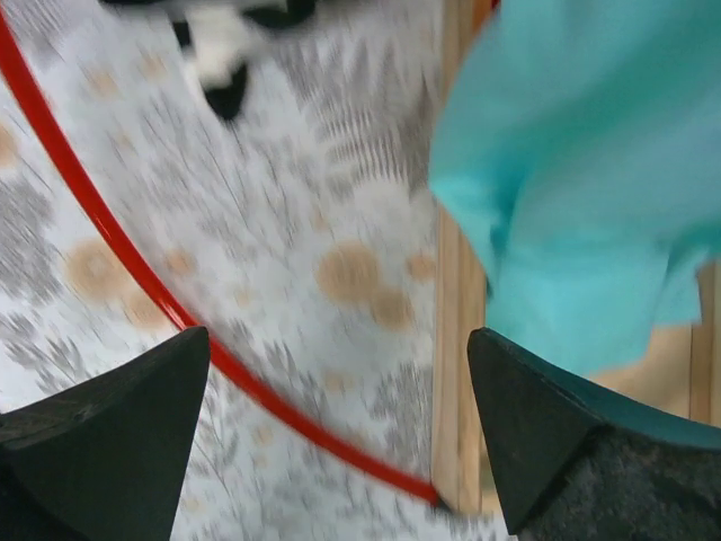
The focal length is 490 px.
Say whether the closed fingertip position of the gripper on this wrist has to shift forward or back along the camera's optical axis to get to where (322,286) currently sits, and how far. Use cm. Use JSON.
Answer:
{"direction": "forward", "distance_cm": 20.3}

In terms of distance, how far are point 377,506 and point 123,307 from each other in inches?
9.19

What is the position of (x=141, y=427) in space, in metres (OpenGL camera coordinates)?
(-0.045, -0.032, -0.097)

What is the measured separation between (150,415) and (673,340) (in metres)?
0.42

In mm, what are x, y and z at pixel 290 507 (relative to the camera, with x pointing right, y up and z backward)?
(-51, -171, -347)

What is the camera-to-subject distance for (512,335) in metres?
0.36

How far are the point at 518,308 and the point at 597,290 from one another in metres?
0.06

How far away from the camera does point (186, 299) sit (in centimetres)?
33.3

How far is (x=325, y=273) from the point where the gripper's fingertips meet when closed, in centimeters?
20.5

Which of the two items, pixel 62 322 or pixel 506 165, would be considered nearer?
pixel 506 165

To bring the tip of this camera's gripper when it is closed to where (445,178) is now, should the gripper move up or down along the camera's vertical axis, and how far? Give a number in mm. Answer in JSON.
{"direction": "up", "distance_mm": 74}

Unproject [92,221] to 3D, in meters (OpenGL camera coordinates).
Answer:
(-0.181, 0.033, -0.320)

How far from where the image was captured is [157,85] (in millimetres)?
329

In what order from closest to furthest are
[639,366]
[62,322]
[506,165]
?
[506,165] < [62,322] < [639,366]

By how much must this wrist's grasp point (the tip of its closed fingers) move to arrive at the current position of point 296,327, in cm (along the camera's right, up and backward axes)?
(-3.9, -2.1, -19.9)

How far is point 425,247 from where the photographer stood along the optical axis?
36.8 centimetres

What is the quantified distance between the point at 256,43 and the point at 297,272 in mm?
153

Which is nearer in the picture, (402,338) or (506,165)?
(506,165)

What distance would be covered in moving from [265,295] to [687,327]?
34.0 cm

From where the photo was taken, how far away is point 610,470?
0.07 metres

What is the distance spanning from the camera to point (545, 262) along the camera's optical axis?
0.33 m

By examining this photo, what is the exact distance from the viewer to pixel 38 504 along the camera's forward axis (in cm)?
6.4

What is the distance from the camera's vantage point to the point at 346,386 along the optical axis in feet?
1.17

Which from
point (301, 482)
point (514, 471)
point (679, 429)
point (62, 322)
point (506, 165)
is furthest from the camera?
point (301, 482)

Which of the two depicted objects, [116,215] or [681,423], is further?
[116,215]

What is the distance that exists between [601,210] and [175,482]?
0.24m

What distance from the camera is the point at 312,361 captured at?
351 mm
